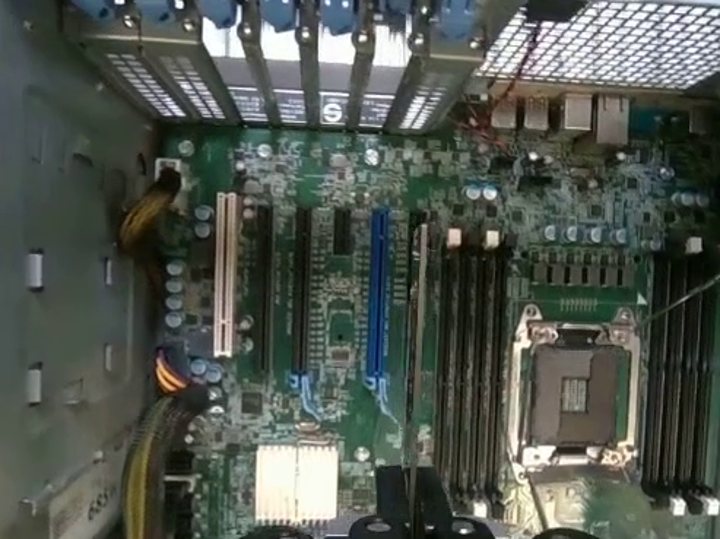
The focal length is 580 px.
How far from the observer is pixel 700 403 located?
0.325 metres

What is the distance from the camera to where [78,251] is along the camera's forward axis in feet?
0.725

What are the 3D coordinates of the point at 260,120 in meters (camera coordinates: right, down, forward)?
(-0.052, -0.078, 0.308)

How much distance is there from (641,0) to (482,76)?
0.113 meters

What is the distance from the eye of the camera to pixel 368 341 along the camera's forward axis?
0.310 meters

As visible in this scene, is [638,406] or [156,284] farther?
[638,406]

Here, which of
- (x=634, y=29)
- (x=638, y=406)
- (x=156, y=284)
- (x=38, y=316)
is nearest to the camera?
(x=38, y=316)

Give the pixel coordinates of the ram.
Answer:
(419, 330)

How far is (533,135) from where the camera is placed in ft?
1.051

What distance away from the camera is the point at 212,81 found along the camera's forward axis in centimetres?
24.7

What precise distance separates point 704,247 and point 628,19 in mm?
163

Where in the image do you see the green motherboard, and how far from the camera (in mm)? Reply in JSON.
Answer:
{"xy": [336, 317], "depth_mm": 317}

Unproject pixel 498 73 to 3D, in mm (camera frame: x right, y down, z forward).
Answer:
(67, -94, 282)

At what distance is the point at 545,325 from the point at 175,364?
0.199m

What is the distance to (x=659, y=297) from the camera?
1.070ft

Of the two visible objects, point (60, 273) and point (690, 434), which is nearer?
point (60, 273)

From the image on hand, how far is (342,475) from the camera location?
0.315m

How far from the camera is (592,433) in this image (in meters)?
0.323

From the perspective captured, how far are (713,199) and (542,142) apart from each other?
0.107m
